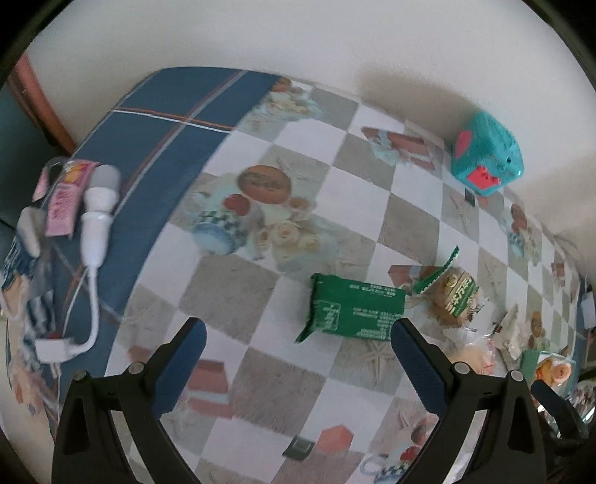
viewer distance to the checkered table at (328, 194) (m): 0.21
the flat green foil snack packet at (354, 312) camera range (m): 0.15
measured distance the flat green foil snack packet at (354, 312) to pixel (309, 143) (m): 0.18
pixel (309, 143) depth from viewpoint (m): 0.23
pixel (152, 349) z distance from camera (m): 0.15
